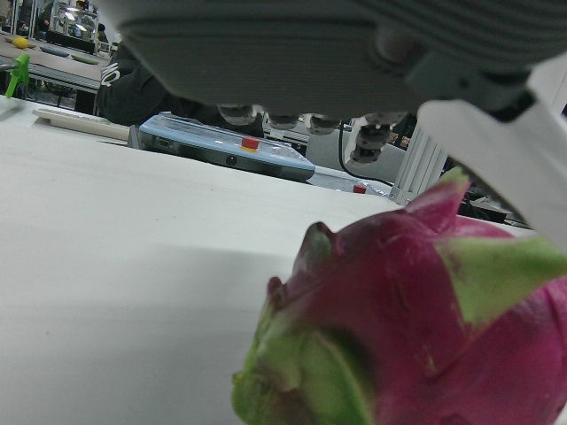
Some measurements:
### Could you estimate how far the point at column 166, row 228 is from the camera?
320 mm.

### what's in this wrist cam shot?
A pink and green dragon fruit is close to the camera on a white table, under grey and white robot hand parts, with a cluttered workspace behind.

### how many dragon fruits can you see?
There is one dragon fruit.

